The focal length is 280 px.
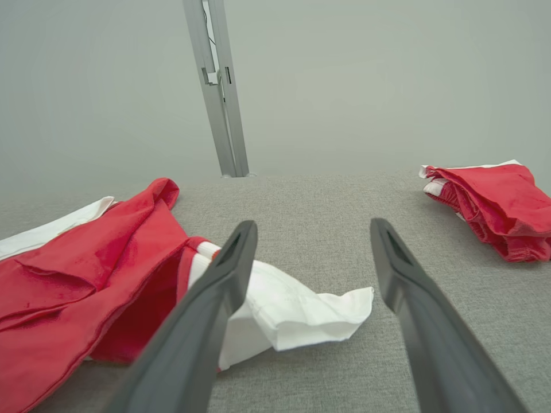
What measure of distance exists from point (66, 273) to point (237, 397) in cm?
16.7

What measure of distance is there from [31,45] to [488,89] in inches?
41.82

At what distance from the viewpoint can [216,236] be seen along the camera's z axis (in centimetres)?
31.5

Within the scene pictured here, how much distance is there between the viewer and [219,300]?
0.08 meters

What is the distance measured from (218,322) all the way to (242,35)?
26.63 inches

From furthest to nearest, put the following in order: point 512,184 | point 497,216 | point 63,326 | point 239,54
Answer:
point 239,54 > point 512,184 > point 497,216 > point 63,326

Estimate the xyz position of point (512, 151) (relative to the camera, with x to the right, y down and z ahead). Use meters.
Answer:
(0.639, -0.150, 0.696)

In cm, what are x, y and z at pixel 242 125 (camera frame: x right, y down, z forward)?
(-8.2, -20.3, 72.1)

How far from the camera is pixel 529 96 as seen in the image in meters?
0.62

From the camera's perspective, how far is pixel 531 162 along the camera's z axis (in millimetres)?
705

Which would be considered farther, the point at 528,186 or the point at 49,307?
the point at 528,186

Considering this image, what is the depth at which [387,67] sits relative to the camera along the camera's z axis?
2.046 ft

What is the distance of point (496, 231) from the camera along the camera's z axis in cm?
22.4

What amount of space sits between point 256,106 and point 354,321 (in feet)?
2.02

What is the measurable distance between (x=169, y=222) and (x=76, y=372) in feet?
0.52

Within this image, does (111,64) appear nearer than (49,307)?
No

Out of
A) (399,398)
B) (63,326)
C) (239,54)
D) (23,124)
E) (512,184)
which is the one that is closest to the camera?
(399,398)

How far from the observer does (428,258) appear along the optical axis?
257 mm

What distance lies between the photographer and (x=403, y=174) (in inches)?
16.67

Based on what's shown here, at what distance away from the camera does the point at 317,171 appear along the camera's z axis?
0.77 m

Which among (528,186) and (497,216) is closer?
(497,216)

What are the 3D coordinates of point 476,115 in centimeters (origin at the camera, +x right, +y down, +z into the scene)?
(50.2, -23.0, 65.9)

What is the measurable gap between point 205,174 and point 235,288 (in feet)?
2.43
